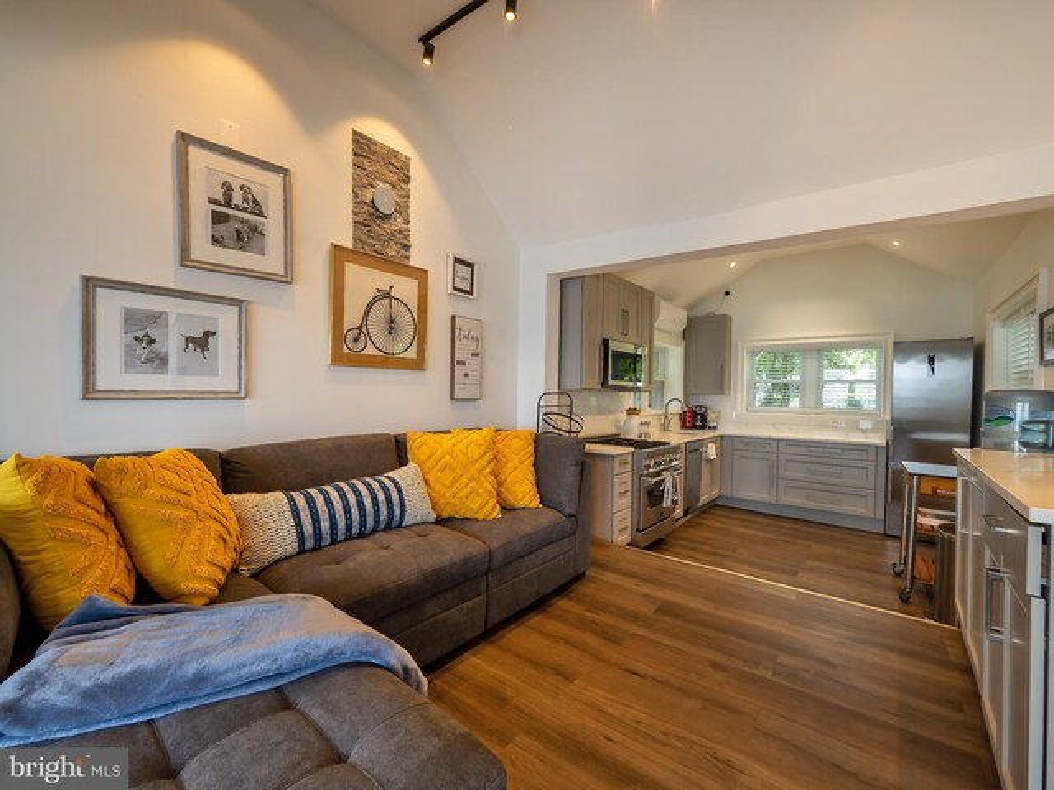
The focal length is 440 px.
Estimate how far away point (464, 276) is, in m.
3.146
